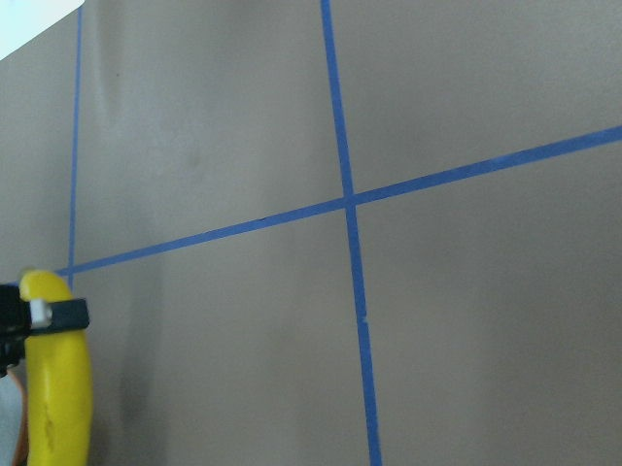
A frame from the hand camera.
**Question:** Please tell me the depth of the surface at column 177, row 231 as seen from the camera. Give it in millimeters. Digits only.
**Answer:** 486

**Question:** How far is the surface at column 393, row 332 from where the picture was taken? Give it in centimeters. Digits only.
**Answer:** 35.4

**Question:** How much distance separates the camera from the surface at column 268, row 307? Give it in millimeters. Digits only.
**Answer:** 414

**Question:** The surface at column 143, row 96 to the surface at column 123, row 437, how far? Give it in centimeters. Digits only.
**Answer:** 39.2

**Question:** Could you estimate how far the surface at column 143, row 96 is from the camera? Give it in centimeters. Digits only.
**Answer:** 55.0

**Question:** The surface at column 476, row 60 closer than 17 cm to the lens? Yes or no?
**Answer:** No.

